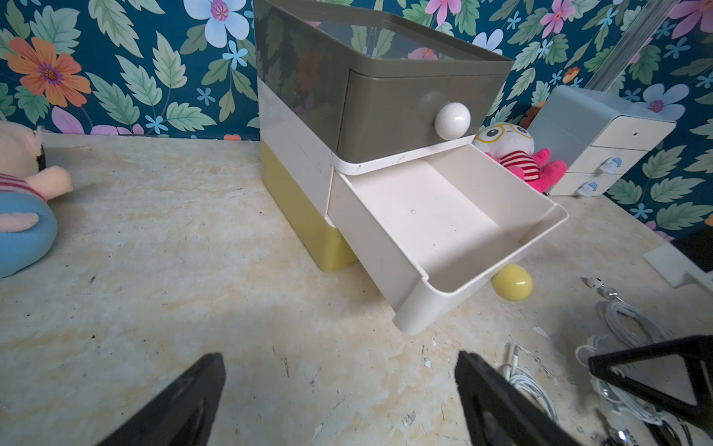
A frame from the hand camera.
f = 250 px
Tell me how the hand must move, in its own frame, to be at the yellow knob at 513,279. 131 mm to the right, then 34 mm down, then 91 mm forward.
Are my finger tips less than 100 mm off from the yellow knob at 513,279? No.
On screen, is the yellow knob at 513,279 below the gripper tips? No.
